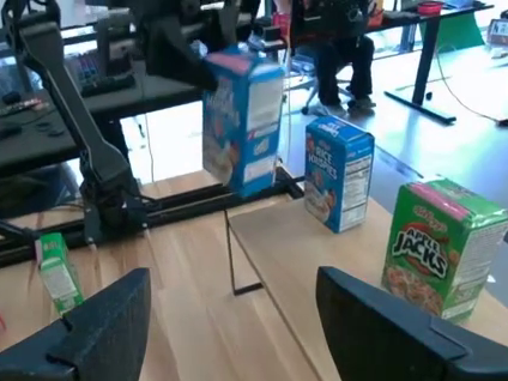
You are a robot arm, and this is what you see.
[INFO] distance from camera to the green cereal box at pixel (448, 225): 30.4 cm
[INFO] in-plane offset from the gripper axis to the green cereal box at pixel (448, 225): right 18.4 cm and down 5.8 cm
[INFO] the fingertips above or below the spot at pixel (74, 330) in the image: above
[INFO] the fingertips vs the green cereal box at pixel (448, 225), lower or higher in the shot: lower
